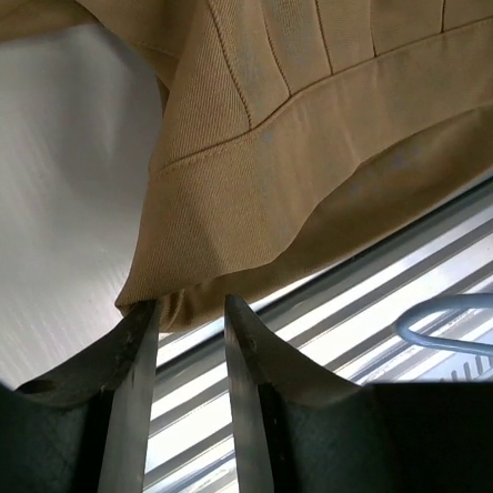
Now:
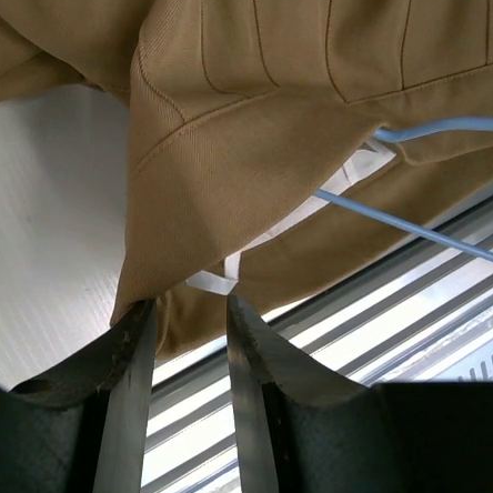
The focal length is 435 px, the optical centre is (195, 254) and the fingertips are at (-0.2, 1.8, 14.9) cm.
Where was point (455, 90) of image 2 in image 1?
out of view
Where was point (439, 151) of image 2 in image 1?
[473, 103]
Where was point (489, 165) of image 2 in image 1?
out of view
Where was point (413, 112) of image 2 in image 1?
[448, 59]
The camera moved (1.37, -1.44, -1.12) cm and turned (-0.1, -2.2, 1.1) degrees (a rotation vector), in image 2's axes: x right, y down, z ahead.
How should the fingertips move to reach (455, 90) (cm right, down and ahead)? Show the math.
Match in image 1: out of view, so can't triangulate
Depth ≈ 21.5 cm
Right of the camera ≈ 13.0 cm
Down from the camera ≈ -8.2 cm
Offset = (right, down, depth) - fingertips = (13.0, -8.2, 21.5) - (-0.2, 1.8, 14.9) = (13.2, -10.0, 6.6) cm
Would closing now pinch that exact spot? no
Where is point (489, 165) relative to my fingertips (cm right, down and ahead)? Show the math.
Match in image 1: out of view, so can't triangulate
Depth ≈ 24.0 cm
Right of the camera ≈ 16.4 cm
Down from the camera ≈ -4.9 cm
Offset = (right, down, depth) - fingertips = (16.4, -4.9, 24.0) - (-0.2, 1.8, 14.9) = (16.6, -6.7, 9.1) cm
Would closing now pinch that exact spot? no
